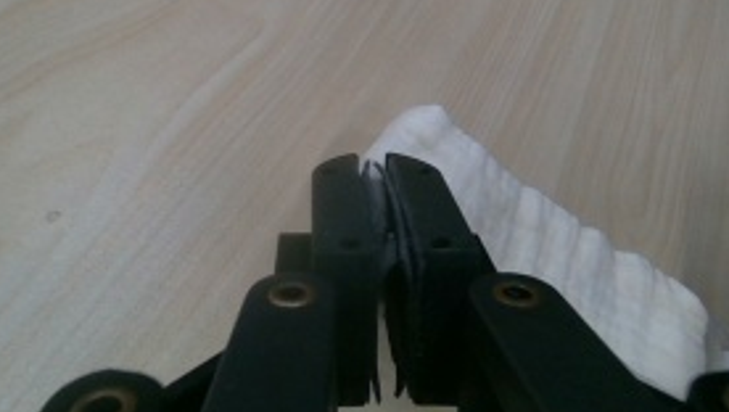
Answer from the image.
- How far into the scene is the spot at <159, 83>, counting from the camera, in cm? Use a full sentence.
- Relative to the camera, the spot at <159, 83> sits at a depth of 17.4 centimeters.
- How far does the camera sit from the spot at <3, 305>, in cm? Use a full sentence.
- From the look of it, the spot at <3, 305> is 12.9 centimeters from the camera.
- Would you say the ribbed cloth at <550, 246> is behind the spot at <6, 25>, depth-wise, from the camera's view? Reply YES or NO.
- YES
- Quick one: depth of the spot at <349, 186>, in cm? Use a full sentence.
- The camera sees the spot at <349, 186> at a depth of 9.7 centimeters.
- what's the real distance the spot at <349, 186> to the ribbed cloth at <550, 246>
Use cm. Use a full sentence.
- A straight line from the spot at <349, 186> to the ribbed cloth at <550, 246> would be 11.6 centimeters long.
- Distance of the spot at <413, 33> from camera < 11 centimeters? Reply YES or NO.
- NO
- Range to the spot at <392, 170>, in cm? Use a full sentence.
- The estimated depth of the spot at <392, 170> from the camera is 10.5 centimeters.
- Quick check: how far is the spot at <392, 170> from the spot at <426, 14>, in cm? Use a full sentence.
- Going straight from the spot at <392, 170> to the spot at <426, 14> covers 16.0 centimeters.
